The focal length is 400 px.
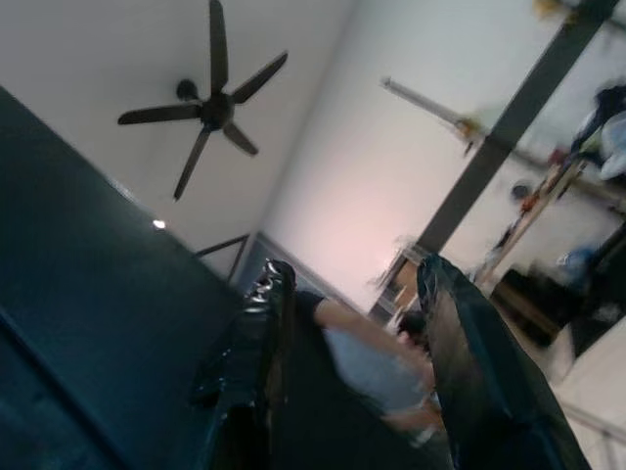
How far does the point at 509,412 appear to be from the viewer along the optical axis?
6.3 centimetres

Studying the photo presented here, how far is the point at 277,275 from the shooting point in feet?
0.34

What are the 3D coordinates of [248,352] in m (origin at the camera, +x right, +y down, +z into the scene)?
(-0.012, 0.021, 0.072)

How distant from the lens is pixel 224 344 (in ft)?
0.25

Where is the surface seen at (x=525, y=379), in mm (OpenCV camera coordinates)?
(34, 24, 66)

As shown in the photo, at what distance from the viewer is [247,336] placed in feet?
0.25

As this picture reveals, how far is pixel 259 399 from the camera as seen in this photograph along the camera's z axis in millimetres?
66

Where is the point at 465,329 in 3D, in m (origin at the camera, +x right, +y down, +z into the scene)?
(0.028, 0.018, 0.077)

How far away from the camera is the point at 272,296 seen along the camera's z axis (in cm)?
9.1

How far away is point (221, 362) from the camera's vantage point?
71 millimetres

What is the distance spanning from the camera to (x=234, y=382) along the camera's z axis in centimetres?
6.6

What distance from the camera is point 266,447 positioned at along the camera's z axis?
0.226 ft
